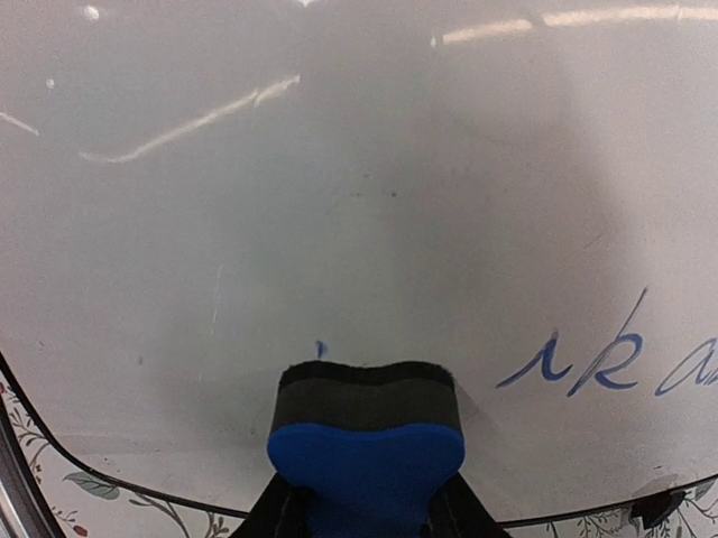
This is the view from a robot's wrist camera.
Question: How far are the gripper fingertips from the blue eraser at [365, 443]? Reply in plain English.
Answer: 3 cm in a straight line.

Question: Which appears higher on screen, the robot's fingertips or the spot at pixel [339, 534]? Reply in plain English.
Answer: The robot's fingertips are higher in the image.

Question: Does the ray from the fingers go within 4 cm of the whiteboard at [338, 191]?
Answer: nope

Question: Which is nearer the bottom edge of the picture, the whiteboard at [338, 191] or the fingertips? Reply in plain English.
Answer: The fingertips are closer to the bottom edge than the whiteboard at [338, 191].

